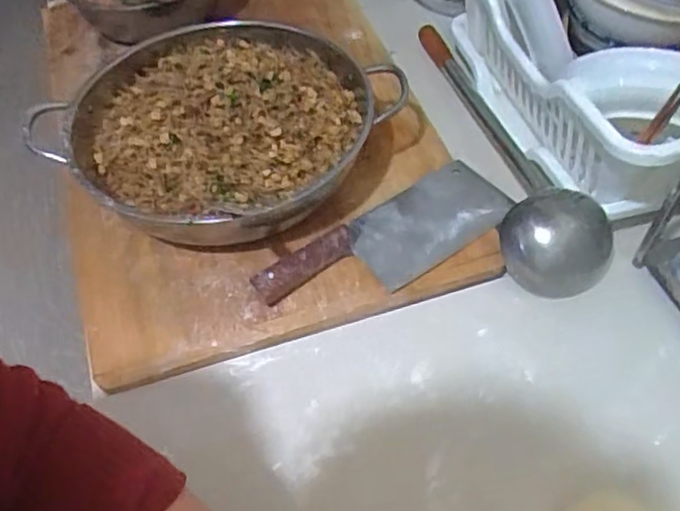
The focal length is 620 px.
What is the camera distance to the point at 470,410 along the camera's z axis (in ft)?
1.790

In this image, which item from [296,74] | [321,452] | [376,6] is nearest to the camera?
[321,452]

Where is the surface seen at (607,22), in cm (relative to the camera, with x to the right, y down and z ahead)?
(27.9, -24.1, 66.0)

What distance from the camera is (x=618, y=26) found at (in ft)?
2.160

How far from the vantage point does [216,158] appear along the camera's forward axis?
2.327ft

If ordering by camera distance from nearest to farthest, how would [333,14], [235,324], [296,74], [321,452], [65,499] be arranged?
[65,499], [321,452], [235,324], [296,74], [333,14]

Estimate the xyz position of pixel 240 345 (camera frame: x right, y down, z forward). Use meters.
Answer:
(-0.097, 0.090, 0.616)

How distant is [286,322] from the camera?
0.621m

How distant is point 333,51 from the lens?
0.781m

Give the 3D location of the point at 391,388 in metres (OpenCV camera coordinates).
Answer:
(0.048, 0.124, 0.573)

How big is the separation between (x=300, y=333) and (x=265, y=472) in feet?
0.462

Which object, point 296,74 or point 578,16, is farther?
point 296,74

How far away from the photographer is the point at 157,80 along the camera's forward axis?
76.6 cm

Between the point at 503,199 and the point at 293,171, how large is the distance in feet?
0.792

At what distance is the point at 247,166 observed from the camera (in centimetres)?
71.6

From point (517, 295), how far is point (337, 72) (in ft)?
1.133

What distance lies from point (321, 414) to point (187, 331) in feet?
0.532

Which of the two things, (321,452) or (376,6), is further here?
(376,6)

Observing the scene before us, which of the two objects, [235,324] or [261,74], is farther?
[261,74]

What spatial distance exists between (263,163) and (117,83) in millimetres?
221

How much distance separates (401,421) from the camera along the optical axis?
55.1 centimetres

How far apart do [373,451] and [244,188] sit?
33.1 centimetres

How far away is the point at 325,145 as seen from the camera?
735 millimetres
